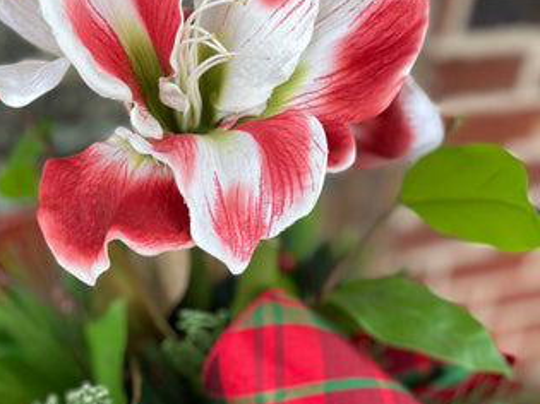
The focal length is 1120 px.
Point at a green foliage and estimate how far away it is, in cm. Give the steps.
Location: (415, 322)
Endpoints: (333, 290), (508, 363)
Size in the image = √((508 − 333)² + (363 − 290)²) = 190 px
Real size ≈ 10.9 cm
Depth = focal length × real size ÷ size in the image = 1120 × 10.9 ÷ 190 = 64.3 cm
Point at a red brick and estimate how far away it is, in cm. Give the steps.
Location: (475, 74)
Endpoints: (432, 81), (520, 65)
Size in the image = √((520 − 432)² + (81 − 65)²) = 89 px
Real size ≈ 8.4 cm
Depth = focal length × real size ÷ size in the image = 1120 × 8.4 ÷ 89 = 105.7 cm
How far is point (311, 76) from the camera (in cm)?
56.9
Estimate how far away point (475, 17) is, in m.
1.02
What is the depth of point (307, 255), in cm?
79.3
